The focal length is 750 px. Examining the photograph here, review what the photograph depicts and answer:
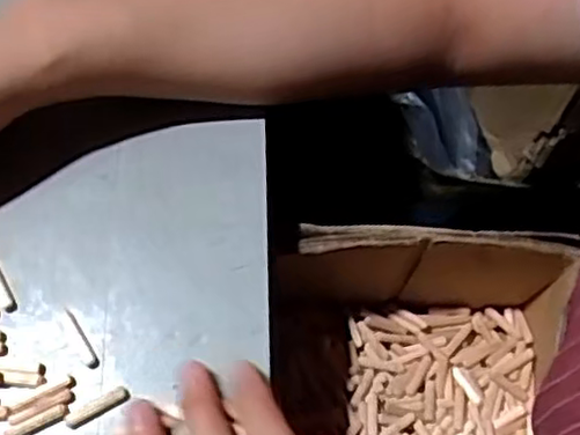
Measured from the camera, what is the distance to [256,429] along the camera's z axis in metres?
0.30

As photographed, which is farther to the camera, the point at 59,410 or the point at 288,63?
the point at 288,63

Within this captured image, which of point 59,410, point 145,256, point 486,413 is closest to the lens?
point 59,410

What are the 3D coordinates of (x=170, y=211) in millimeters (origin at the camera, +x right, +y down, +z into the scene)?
(-61, -3, 377)

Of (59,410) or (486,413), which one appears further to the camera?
(486,413)

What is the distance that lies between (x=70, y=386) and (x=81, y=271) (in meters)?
0.06

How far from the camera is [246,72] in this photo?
1.227ft

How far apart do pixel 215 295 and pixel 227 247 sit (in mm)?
25

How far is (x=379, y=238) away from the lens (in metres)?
0.42

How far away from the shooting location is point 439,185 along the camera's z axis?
86.9cm

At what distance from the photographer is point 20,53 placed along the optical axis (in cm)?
34.2

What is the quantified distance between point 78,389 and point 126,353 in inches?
1.06

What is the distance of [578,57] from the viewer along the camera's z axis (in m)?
0.35

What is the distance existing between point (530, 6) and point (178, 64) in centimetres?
16.9

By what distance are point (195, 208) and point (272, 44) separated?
0.09 metres

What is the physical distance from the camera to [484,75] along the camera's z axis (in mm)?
401

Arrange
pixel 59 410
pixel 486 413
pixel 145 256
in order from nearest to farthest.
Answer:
pixel 59 410 → pixel 145 256 → pixel 486 413

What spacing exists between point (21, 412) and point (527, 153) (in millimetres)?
584

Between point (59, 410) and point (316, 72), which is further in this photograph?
point (316, 72)

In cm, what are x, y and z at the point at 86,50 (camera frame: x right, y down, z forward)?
(-9.6, -7.9, 34.8)

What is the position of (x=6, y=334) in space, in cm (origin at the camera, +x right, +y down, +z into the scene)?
(-13.5, 5.6, 35.0)

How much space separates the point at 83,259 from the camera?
36.4 centimetres

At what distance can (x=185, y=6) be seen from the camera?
0.35 m
